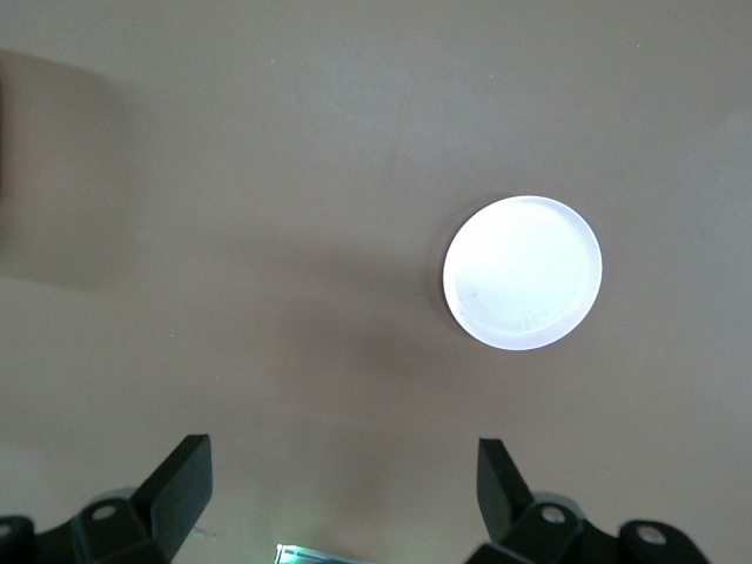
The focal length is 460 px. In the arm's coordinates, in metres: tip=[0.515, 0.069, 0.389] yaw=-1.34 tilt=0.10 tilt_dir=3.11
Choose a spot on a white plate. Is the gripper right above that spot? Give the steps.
White plate: at (523, 267)
Spot straight below the gripper: (374, 265)
Offset right in the picture ≈ 0.178 m
Offset up in the picture ≈ -0.003 m
Picture right, in the arm's axes = (cos(yaw), sin(yaw)) = (cos(-1.34), sin(-1.34)) = (0.229, -0.973)
Picture up, in the arm's axes = (-sin(yaw), cos(yaw)) = (0.973, 0.229)
Move = offset right × picture right + offset up × picture up = 0.178 × (0.229, -0.973) + (-0.003) × (0.973, 0.229) = (0.038, -0.174) m
Goal = tip + move = (0.515, 0.069) + (0.038, -0.174) = (0.553, -0.105) m
Length of the move = √(0.038² + (-0.174)²) = 0.178 m
Lined up (within 0.02 m)? 0.178 ≥ 0.02, so no
